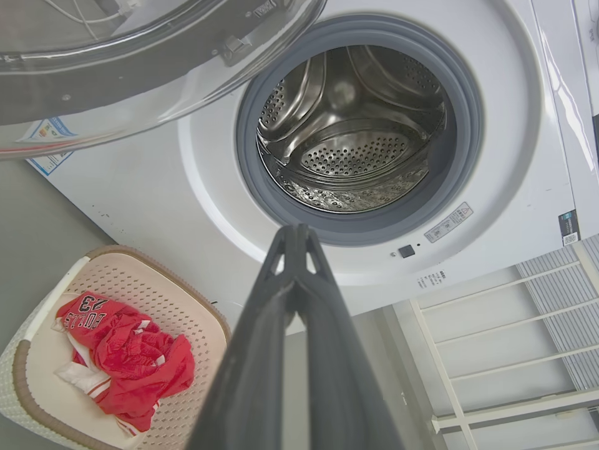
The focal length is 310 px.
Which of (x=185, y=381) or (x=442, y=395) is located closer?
(x=185, y=381)

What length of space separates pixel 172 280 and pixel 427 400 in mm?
1832

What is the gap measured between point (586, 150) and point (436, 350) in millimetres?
1690

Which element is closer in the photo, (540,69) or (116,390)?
(540,69)

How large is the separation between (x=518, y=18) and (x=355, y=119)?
18.95 inches

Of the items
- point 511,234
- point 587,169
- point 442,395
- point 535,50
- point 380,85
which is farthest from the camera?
point 442,395

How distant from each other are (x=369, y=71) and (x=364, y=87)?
41 mm

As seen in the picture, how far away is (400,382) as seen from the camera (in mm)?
1769

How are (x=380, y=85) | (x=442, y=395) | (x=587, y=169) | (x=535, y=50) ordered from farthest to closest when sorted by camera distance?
(x=442, y=395), (x=380, y=85), (x=587, y=169), (x=535, y=50)

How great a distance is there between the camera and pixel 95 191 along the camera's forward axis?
0.512 meters

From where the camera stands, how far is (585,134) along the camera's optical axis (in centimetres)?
38.6

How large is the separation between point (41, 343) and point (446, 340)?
6.227 ft

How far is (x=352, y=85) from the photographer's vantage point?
746 mm

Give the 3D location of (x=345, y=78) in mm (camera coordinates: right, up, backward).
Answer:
(111, 356, -735)

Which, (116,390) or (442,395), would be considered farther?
(442,395)

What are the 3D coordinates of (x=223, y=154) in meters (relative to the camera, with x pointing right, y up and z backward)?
(-0.118, 0.108, -0.469)

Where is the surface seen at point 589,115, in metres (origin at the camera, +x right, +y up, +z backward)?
(0.373, 0.141, -0.372)

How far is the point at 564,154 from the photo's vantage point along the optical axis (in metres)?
0.400

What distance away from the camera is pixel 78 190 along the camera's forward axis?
20.25 inches

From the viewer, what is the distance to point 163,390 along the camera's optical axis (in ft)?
1.664

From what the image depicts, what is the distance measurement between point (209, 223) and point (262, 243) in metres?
0.098

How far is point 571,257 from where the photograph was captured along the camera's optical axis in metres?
1.475

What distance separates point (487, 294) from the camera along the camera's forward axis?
1719 mm
